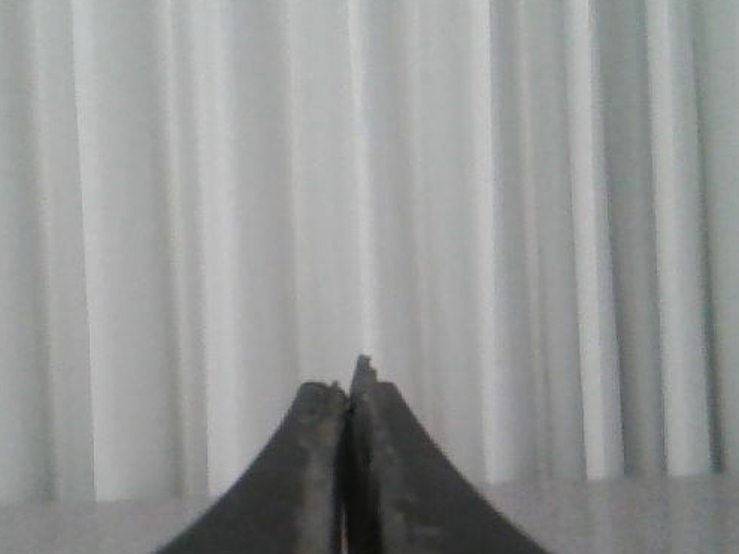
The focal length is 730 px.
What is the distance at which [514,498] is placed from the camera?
29.65 inches

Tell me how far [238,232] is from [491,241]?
27.4 centimetres

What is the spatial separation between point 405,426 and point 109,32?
0.794 meters

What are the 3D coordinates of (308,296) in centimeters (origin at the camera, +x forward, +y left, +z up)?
(81.3, 6.8, -2.2)

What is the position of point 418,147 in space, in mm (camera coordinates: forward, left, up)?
(813, -55, 144)

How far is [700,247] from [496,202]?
0.762 ft

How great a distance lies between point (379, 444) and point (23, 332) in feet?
2.692

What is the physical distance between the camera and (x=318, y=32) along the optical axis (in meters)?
0.796

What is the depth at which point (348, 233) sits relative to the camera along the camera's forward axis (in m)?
0.803

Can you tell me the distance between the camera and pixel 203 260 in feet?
2.637

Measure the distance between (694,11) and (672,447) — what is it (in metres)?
0.475

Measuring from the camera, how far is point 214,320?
79.7cm

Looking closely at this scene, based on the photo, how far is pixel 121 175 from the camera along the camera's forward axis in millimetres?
798

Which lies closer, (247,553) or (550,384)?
(247,553)

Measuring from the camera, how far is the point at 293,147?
804 mm

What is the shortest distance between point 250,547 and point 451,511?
23 mm

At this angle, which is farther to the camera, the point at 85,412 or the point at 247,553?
the point at 85,412

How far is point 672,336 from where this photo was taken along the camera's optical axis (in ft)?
2.642

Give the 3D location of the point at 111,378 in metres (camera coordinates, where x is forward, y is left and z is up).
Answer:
(0.805, 0.285, -0.112)

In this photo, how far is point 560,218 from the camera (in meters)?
0.807
